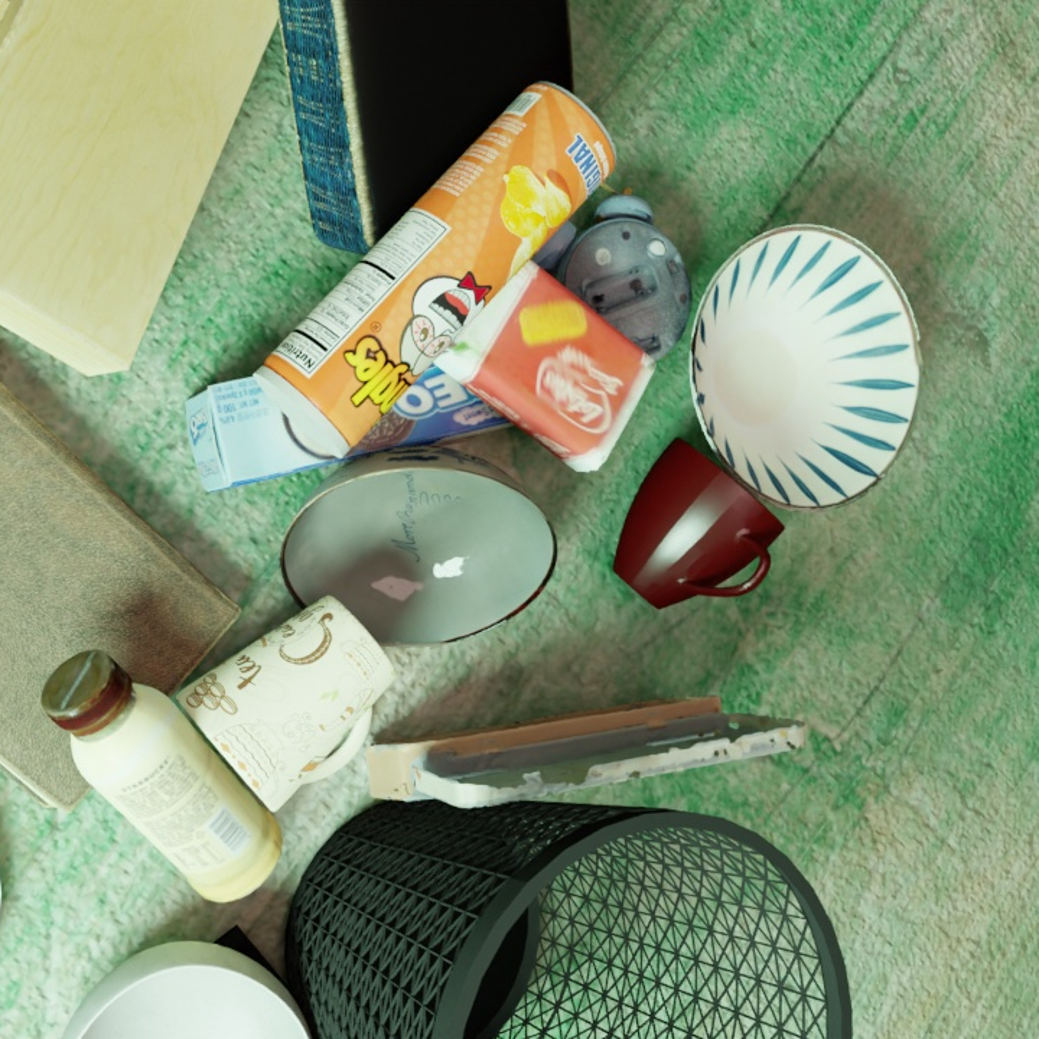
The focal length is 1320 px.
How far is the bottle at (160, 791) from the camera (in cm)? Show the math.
Edges: (56, 668), (267, 879)
Actual size ≈ 15.2 cm
Size in the image = √((267 - 56)² + (879 - 668)²) = 298 px
Distance from the camera = focal length × actual size / size in the image = 1320 × 15.2 / 298 = 67.3 cm
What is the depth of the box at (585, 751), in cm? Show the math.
Edges: (369, 789), (803, 723)
Actual size ≈ 24.8 cm
Size in the image = √((803 - 369)² + (789 - 723)²) = 439 px
Distance from the camera = focal length × actual size / size in the image = 1320 × 24.8 / 439 = 74.6 cm
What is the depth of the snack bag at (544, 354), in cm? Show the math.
Edges: (471, 316), (622, 431)
Actual size ≈ 10.5 cm
Size in the image = √((622 - 471)² + (431 - 316)²) = 190 px
Distance from the camera = focal length × actual size / size in the image = 1320 × 10.5 / 190 = 72.9 cm
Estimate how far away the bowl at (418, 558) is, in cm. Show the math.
Edges: (281, 547), (556, 547)
Actual size ≈ 15.3 cm
Size in the image = 556 - 281 = 275 px
Distance from the camera = focal length × actual size / size in the image = 1320 × 15.3 / 275 = 73.4 cm
